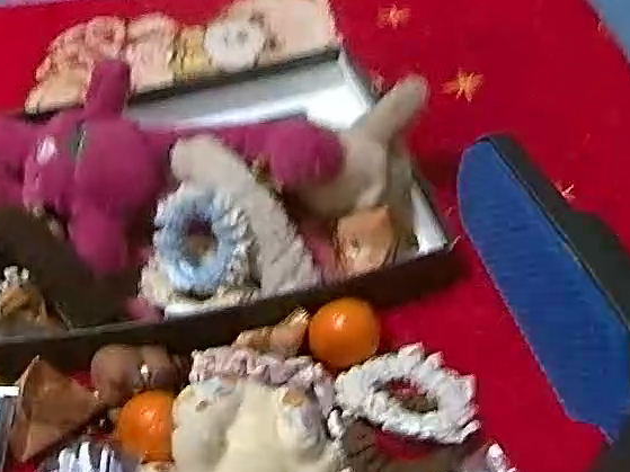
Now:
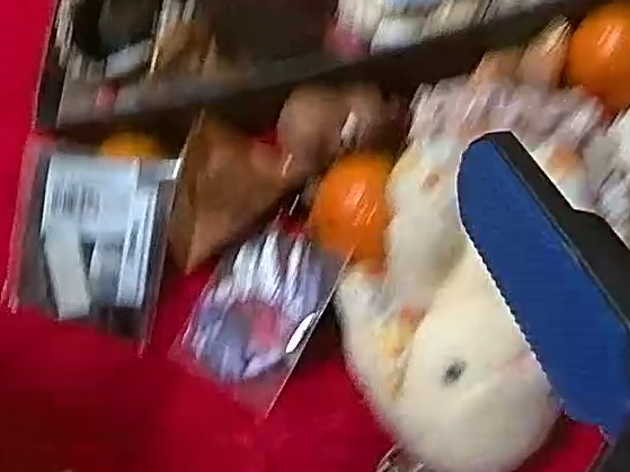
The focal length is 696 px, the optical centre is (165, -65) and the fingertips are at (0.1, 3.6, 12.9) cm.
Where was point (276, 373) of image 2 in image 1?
out of view
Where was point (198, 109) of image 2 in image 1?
[33, 350]
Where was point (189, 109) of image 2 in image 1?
[25, 348]
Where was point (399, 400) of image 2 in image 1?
out of view
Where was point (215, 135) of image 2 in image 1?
[45, 370]
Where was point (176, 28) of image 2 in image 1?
[15, 292]
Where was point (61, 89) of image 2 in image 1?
out of view
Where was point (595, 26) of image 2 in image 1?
[327, 313]
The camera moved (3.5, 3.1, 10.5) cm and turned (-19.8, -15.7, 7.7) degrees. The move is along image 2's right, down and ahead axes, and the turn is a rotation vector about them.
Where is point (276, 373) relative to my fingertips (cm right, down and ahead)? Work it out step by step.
Match in image 1: out of view, so can't triangulate
Estimated depth ~ 18.6 cm
Right of the camera ~ 3.5 cm
Down from the camera ~ 13.8 cm
Offset = (right, down, depth) - fingertips = (3.5, 13.8, 18.6) - (0.1, 3.6, 12.9) = (3.4, 10.2, 5.7) cm
Is that point where the fingertips would close? no
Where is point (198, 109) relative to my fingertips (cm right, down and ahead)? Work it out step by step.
Match in image 1: (33, 350)
Lens distortion: too large to triangulate
Estimated depth ~ 27.5 cm
Right of the camera ~ 1.4 cm
Down from the camera ~ 7.1 cm
Offset = (right, down, depth) - fingertips = (1.4, 7.1, 27.5) - (0.1, 3.6, 12.9) = (1.3, 3.5, 14.6) cm
Is that point where the fingertips would close? no
